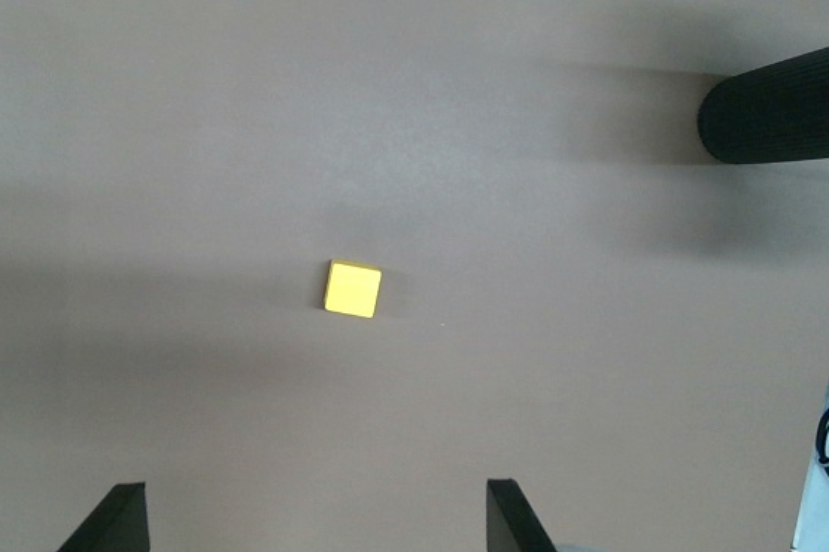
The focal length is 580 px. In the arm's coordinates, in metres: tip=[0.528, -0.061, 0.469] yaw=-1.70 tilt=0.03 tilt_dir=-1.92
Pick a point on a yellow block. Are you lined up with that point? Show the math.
Yellow block: pixel (354, 282)
Where the gripper would land: (326, 288)
Error right in the image ≈ 0.028 m
Error up in the image ≈ 0.006 m
Image right, in the arm's axes = (cos(yaw), sin(yaw)) = (cos(-1.70), sin(-1.70)) = (-0.129, -0.992)
Image up, in the arm's axes = (-sin(yaw), cos(yaw)) = (0.992, -0.129)
Move = error right · image right + error up · image up = 0.028 · (-0.129, -0.992) + 0.006 · (0.992, -0.129) = (0.002, -0.029) m
Goal = tip + move = (0.528, -0.061) + (0.002, -0.029) = (0.530, -0.090) m
Distance to move = √(0.002² + (-0.029)²) = 0.029 m
Lined up (within 0.02 m)? 0.029 ≥ 0.02, so no
